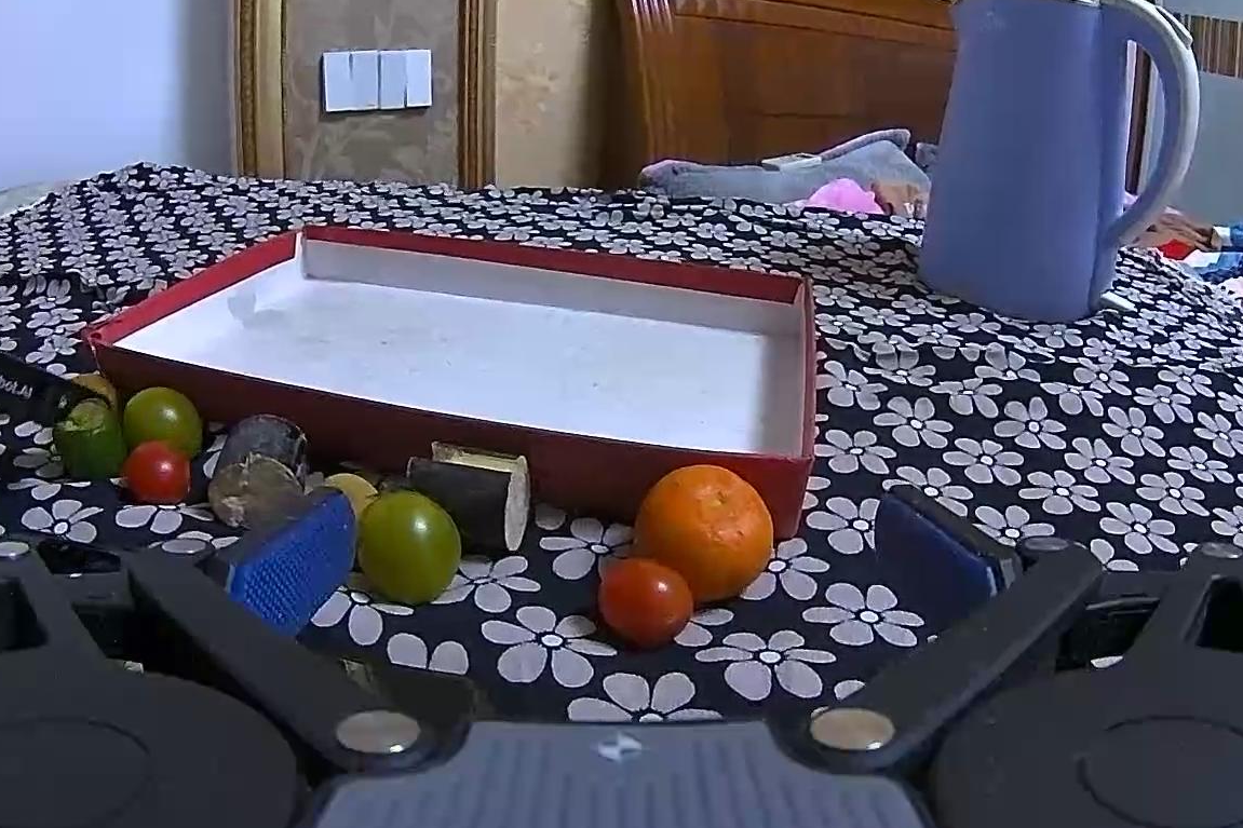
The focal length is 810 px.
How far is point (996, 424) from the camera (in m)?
0.344
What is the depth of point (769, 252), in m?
0.623
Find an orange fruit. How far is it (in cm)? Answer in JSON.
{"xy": [705, 519], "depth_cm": 23.1}
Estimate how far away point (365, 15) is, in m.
1.107
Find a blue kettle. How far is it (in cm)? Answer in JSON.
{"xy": [1029, 222], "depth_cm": 49.0}
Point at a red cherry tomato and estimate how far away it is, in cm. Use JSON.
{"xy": [159, 476], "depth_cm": 25.6}
